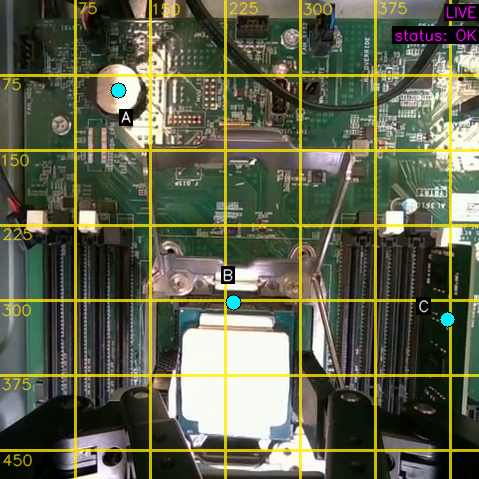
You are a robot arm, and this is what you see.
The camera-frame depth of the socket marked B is 16 cm.
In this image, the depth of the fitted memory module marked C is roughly 14 cm.
